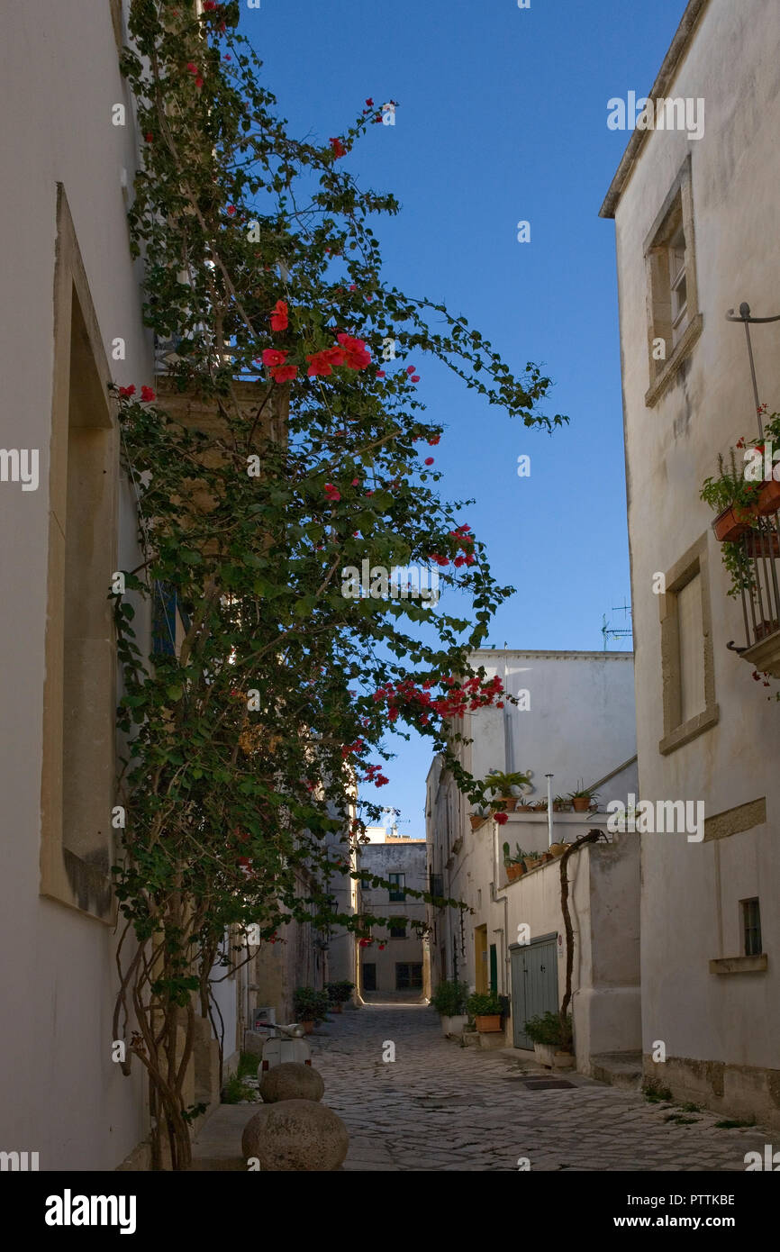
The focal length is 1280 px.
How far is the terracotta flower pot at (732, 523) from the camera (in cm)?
843.0
